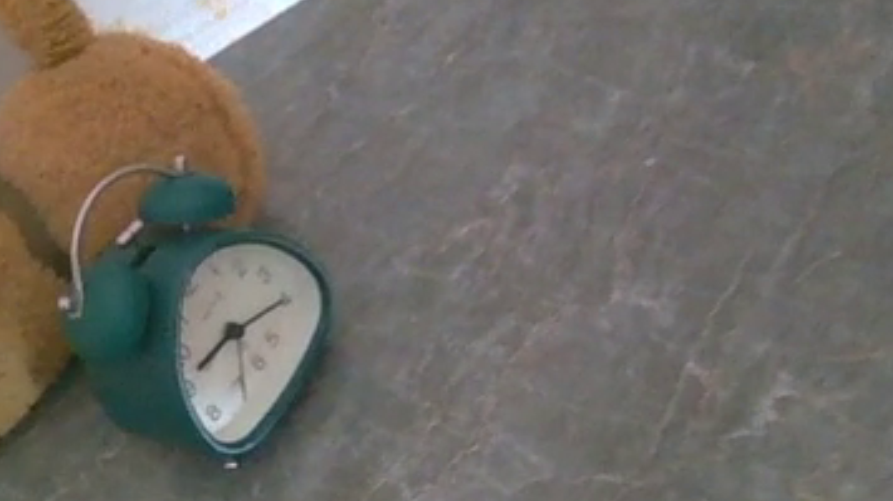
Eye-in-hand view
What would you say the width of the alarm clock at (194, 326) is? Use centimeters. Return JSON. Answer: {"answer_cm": 11}
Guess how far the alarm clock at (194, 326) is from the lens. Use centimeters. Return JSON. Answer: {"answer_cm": 35}
